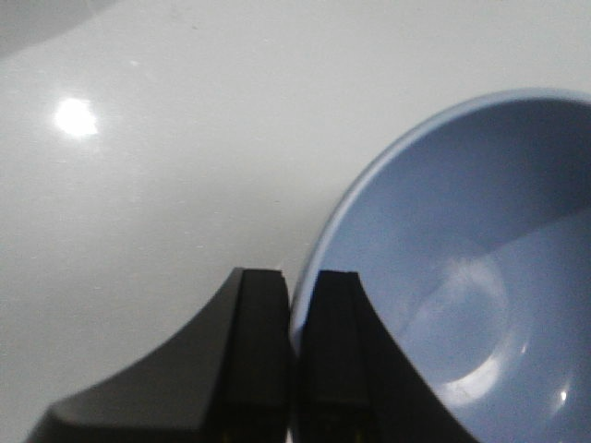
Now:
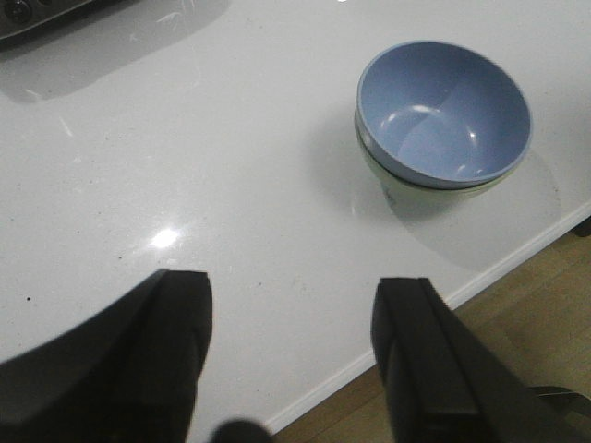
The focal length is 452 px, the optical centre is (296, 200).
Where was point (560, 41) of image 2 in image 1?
out of view
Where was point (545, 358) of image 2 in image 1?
hidden
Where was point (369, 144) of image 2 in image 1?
hidden
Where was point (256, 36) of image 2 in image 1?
[188, 45]
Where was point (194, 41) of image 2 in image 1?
[85, 42]
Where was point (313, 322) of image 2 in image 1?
out of view
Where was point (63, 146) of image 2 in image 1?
out of view
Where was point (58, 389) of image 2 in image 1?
on the gripper
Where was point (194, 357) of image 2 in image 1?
on the gripper
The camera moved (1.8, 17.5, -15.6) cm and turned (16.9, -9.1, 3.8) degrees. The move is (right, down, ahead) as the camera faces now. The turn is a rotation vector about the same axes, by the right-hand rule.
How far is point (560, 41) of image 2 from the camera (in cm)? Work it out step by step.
Same point in image 1: out of view, so can't triangulate
Depth by eye: about 45.4 cm
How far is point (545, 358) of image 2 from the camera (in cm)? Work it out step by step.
Same point in image 1: hidden, so can't triangulate
Depth by eye: about 100.5 cm
